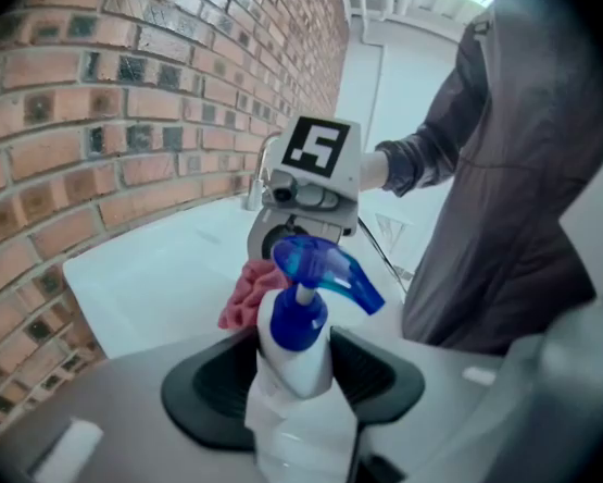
### Camera-wise, the spot at (x=326, y=347) or the spot at (x=185, y=214), which is closer?
the spot at (x=326, y=347)

### Quick sanity check: the dispenser at (x=297, y=319) more than 4 cm out from the camera?
yes

### Checking: how far is the dispenser at (x=297, y=319) from the spot at (x=168, y=140)? A rough figure will do.
approx. 40 cm

### Quick one: depth of the spot at (x=400, y=302)? A rough figure will do.
approx. 28 cm

### Tell me the distance between the camera and the spot at (x=178, y=260). A rough figure will do.
approx. 25 cm

### Work out how far the spot at (x=168, y=140) is from the camera's viewpoint. A rough figure will do.
approx. 24 cm

### Please tell me whether the spot at (x=240, y=337) or the spot at (x=306, y=180) is farther from the camera.
the spot at (x=306, y=180)

